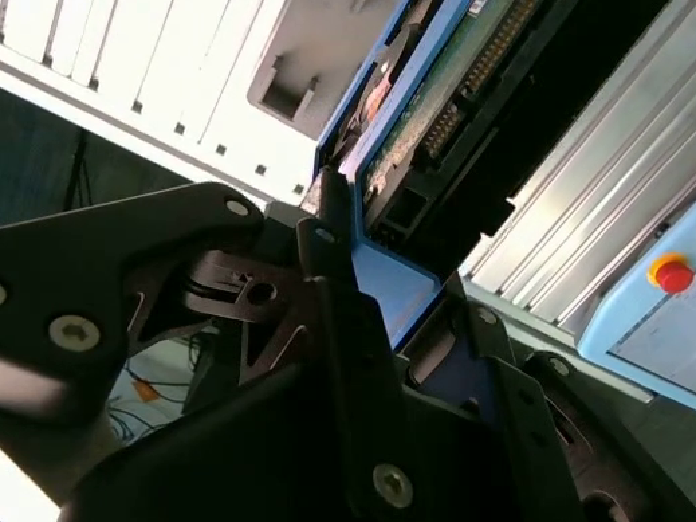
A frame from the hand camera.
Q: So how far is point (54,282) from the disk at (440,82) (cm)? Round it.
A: 10 cm.
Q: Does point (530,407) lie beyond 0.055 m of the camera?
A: Yep.
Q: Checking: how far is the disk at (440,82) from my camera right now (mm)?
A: 135 mm.
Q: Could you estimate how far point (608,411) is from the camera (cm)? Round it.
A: 12 cm.
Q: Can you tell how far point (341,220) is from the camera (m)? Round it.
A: 0.13 m.
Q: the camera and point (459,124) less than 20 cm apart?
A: Yep.
